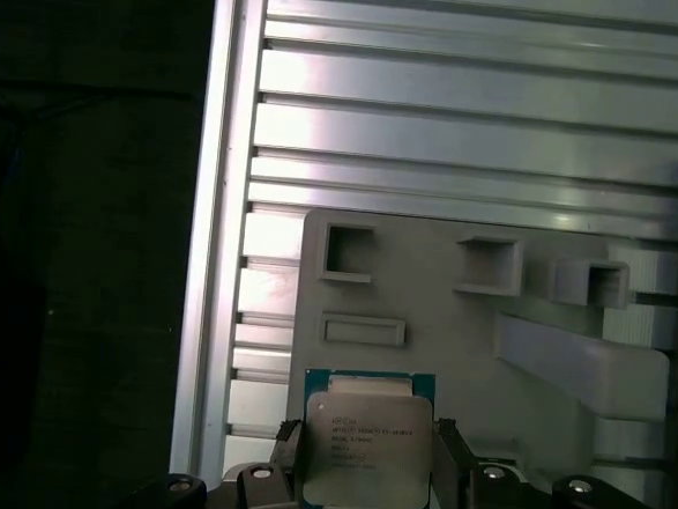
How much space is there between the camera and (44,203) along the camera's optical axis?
1.135 metres

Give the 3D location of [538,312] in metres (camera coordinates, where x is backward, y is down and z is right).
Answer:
(-0.322, 0.041, 0.141)

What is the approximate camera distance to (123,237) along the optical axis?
1132 millimetres

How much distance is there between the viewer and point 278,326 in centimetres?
32.5

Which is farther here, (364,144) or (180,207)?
(180,207)

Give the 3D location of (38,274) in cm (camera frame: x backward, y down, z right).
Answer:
(-113.3, 5.1, -75.0)

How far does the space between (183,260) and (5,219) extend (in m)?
0.464

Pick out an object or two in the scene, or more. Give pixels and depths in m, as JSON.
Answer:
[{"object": "grey fixture", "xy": [478, 355], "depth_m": 0.319}, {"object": "cpu", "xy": [367, 434], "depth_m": 0.152}]

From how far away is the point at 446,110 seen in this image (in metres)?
0.329

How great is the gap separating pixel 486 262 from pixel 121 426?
1.107m

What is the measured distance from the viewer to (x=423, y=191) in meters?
0.329

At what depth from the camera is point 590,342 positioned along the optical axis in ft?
0.645

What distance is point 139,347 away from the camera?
1125 mm

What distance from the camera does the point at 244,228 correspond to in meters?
0.327

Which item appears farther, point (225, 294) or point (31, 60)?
point (31, 60)

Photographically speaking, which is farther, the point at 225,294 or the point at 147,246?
the point at 147,246

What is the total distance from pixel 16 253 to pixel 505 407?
1.237m
